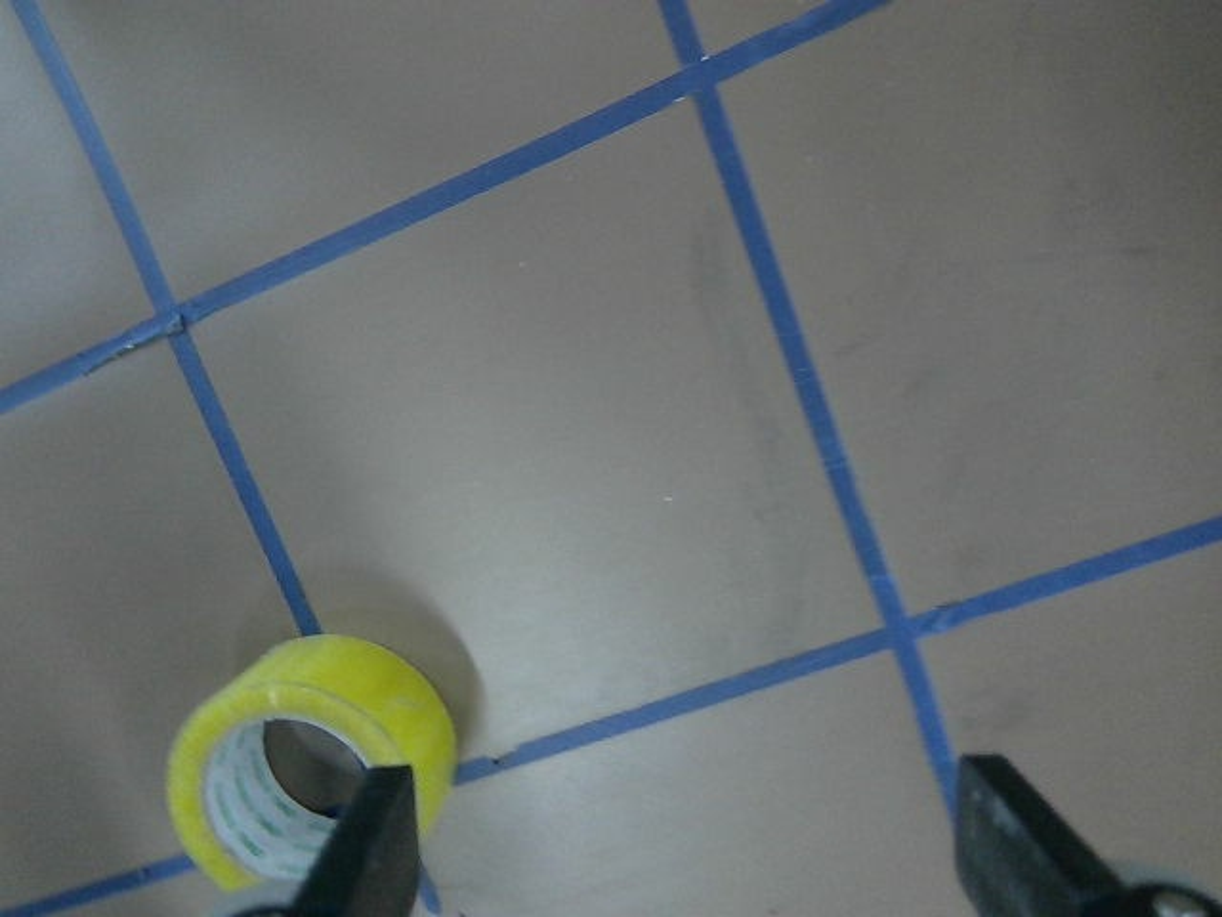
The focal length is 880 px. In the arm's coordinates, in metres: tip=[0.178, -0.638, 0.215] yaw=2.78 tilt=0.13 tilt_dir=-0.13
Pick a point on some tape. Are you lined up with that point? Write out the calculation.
Tape: pixel (346, 686)
Where the gripper would land: (712, 535)
Offset right in the picture: about -0.148 m
Offset up in the picture: about -0.058 m
Picture right, in the arm's axes = (cos(yaw), sin(yaw)) = (cos(2.78), sin(2.78)) = (-0.935, 0.354)
Picture up, in the arm's axes = (-sin(yaw), cos(yaw)) = (-0.354, -0.935)
Move = offset right * picture right + offset up * picture up = -0.148 * (-0.935, 0.354) + (-0.058) * (-0.354, -0.935) = (0.159, 0.002) m
New position = tip + move = (0.178, -0.638) + (0.159, 0.002) = (0.337, -0.636) m
Length of the move = sqrt(0.159^2 + 0.002^2) = 0.159 m
Lined up (within 0.02 m)? 0.159 >= 0.02, so no
